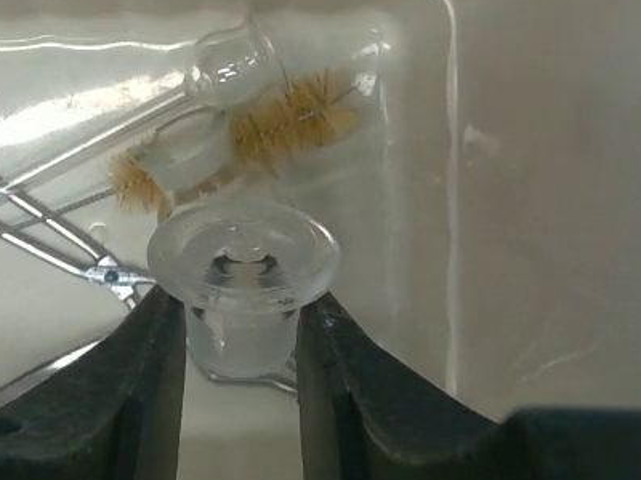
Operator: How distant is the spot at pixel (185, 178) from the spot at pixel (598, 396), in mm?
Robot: 159
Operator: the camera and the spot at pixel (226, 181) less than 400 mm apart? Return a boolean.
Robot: true
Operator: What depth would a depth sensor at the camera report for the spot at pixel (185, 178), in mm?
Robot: 263
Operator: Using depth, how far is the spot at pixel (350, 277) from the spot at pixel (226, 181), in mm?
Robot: 64
